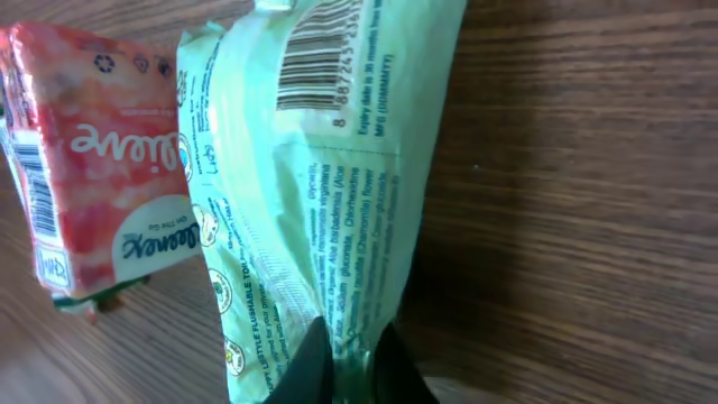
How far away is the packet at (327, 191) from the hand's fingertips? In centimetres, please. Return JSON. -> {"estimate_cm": 4.5}
